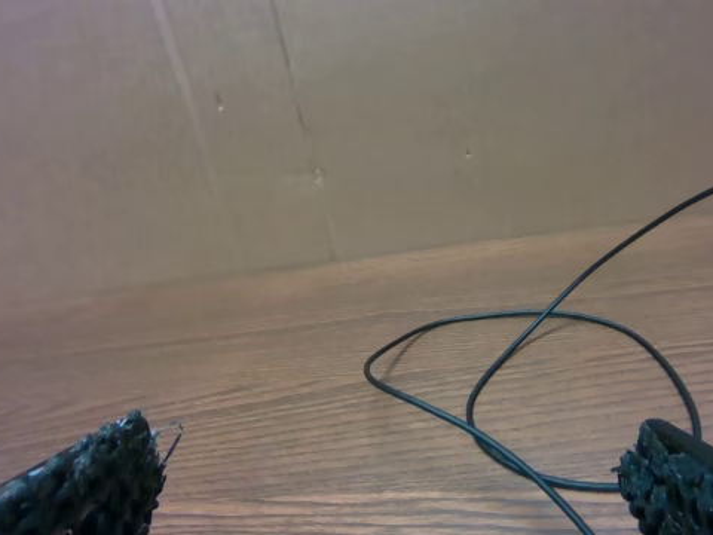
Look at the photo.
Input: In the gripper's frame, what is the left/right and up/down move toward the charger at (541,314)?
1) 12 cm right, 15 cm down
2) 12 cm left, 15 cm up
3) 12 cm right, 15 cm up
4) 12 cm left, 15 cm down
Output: 1) 12 cm right, 15 cm down
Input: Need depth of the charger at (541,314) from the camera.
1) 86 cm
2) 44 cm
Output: 2) 44 cm
